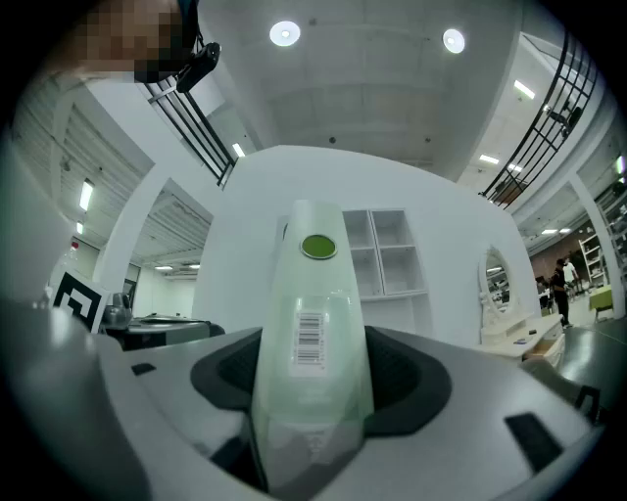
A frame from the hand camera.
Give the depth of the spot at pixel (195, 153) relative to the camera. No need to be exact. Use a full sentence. The spot at pixel (195, 153) lies at roughly 165 cm from the camera.
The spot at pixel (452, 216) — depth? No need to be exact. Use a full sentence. The camera sees the spot at pixel (452, 216) at a depth of 117 cm.
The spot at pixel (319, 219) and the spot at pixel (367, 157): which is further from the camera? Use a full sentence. As for the spot at pixel (319, 219) and the spot at pixel (367, 157), the farther away is the spot at pixel (367, 157).
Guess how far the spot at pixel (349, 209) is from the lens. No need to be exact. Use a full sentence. The depth at the spot at pixel (349, 209) is 107 cm.
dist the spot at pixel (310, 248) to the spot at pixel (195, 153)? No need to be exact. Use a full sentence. The real-world distance between the spot at pixel (310, 248) and the spot at pixel (195, 153) is approximately 285 cm.
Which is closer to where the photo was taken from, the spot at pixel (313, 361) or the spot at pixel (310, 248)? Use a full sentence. For the spot at pixel (313, 361) versus the spot at pixel (310, 248), closer to the camera is the spot at pixel (313, 361).
